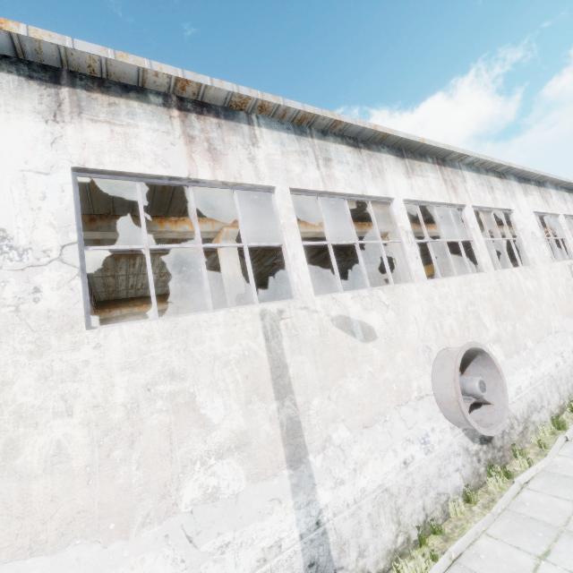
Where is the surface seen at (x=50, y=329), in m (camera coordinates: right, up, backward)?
(-3.22, -0.58, -3.91)

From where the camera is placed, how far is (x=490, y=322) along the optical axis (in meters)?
9.38

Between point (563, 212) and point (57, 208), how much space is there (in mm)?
22539

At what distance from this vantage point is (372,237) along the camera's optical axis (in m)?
20.0

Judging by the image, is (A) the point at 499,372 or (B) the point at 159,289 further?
(B) the point at 159,289

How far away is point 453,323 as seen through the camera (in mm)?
8398

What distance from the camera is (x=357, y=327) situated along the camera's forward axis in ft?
21.6

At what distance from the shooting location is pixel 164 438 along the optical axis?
13.9 ft

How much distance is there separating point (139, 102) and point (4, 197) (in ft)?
9.37

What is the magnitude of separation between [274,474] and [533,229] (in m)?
15.5

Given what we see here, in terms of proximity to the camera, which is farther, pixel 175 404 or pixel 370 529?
pixel 370 529

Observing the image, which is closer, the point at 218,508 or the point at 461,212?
the point at 218,508

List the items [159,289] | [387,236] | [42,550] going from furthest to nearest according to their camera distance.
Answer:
[159,289] → [387,236] → [42,550]

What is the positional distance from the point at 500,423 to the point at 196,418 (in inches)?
288

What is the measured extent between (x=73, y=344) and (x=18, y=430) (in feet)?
3.67

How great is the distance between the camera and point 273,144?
677 cm

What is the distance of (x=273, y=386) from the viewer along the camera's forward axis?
5238 mm

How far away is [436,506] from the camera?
20.8 feet

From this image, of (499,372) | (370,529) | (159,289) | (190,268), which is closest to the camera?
(370,529)

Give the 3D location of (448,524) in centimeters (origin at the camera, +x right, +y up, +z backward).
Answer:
(355, -520, -627)

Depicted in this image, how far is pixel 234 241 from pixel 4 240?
550 centimetres

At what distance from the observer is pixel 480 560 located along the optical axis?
5254 millimetres

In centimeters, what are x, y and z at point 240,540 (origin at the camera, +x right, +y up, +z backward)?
(-70, -386, -436)
